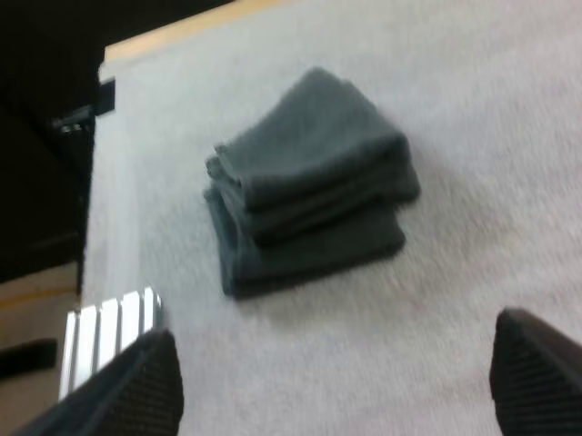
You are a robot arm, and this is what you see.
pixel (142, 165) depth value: 0.607 m
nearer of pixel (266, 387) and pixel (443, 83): pixel (266, 387)
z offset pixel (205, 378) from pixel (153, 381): 0.340 m
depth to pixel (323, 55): 0.640 m
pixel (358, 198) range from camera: 0.450 m
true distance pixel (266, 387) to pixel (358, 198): 0.164 m
